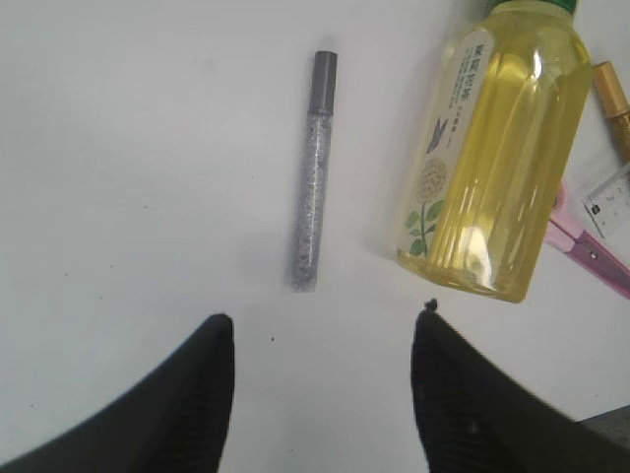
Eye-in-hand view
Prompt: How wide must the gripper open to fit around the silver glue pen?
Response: 1.3 centimetres

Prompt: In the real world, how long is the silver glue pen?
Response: 12.8 centimetres

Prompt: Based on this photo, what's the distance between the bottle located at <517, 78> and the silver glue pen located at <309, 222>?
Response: 12.2 centimetres

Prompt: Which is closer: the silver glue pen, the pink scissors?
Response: the silver glue pen

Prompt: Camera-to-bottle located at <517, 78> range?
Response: 22.8 centimetres

